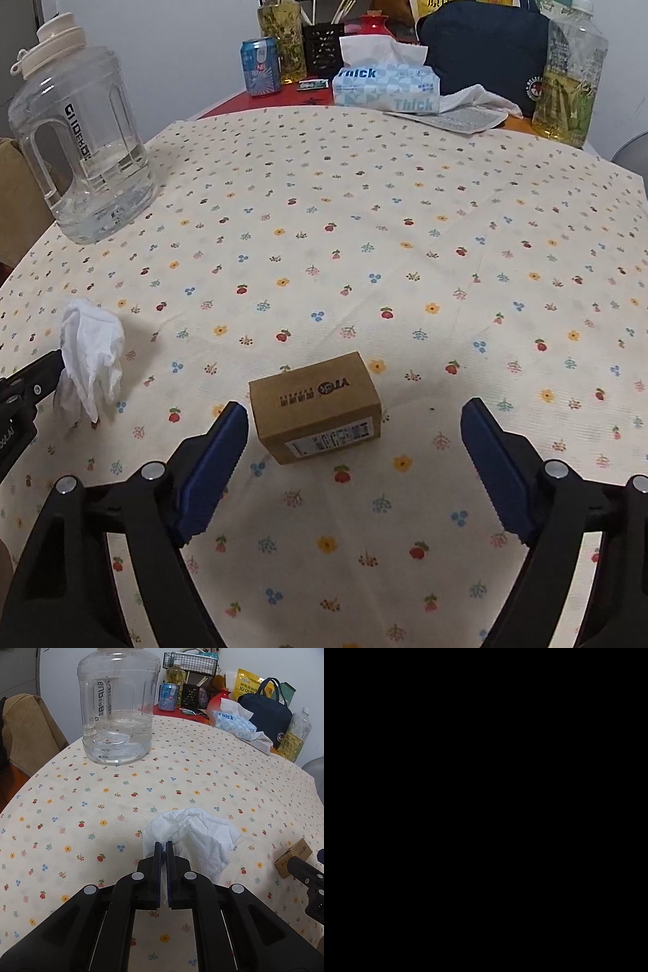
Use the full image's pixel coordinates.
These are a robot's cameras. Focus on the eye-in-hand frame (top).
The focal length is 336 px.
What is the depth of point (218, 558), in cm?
10.4
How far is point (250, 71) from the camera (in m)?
0.449
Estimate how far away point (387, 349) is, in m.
0.167
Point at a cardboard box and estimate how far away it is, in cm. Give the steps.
Position in the image: (313, 413)
Opposite edges: (255, 427), (376, 391)
Size in pixels = sqrt((376 - 255)**2 + (427 - 391)**2) = 126 px
Physical size ~ 4.6 cm
Distance from the camera = focal length * physical size / size in pixels = 336 * 4.6 / 126 = 12.3 cm
